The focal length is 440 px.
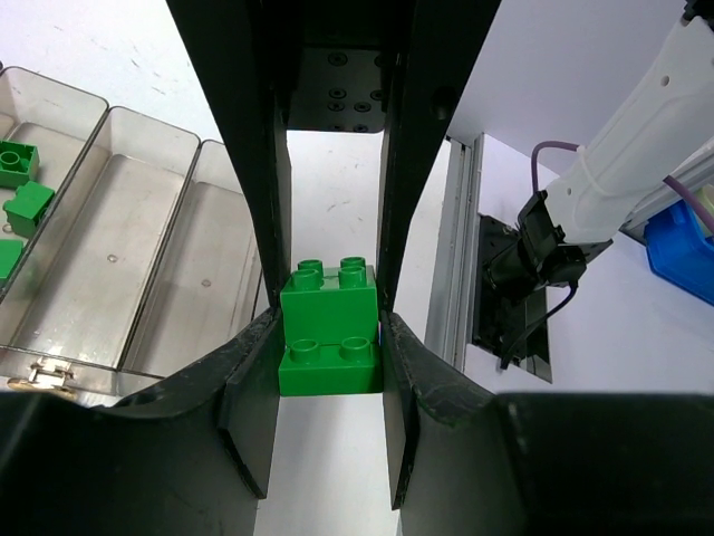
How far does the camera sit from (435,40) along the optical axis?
10.5 cm

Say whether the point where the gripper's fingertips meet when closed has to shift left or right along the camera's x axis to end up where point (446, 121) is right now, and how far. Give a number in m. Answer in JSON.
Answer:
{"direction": "right", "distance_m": 0.032}

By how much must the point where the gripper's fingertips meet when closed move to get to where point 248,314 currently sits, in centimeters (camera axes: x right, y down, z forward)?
(-8.6, 2.1, 25.1)

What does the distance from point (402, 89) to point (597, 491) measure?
0.352 feet

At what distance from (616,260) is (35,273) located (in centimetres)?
77.2

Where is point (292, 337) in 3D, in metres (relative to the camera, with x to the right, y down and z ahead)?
(-0.018, 0.022, 0.145)

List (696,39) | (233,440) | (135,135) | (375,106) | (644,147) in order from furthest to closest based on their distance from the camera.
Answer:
(135,135), (644,147), (696,39), (375,106), (233,440)

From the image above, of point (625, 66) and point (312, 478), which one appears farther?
point (625, 66)

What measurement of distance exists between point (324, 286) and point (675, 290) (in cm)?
82.0

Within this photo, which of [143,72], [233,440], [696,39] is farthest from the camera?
[143,72]

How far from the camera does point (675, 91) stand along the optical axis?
0.288 m

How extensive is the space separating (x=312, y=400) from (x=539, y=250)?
0.271 meters

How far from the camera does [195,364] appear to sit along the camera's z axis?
0.312 feet

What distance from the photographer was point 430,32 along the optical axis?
0.104 meters

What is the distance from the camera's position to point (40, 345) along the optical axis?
31.9 centimetres

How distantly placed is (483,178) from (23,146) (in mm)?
557

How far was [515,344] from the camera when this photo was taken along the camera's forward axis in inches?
19.83

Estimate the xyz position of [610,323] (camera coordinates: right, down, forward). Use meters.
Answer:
(0.376, 0.073, 0.623)

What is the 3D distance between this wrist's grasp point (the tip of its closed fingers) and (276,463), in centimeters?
24.8

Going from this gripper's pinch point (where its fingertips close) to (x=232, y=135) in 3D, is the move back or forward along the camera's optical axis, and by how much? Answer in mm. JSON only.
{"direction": "back", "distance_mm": 27}

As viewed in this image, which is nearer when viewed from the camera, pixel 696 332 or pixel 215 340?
pixel 215 340

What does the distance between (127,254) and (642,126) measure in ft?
1.383

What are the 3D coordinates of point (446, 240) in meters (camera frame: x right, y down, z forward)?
(0.126, -0.041, 0.565)

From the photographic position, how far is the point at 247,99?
0.115 m

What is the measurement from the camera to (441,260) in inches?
21.37

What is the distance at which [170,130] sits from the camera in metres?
0.393
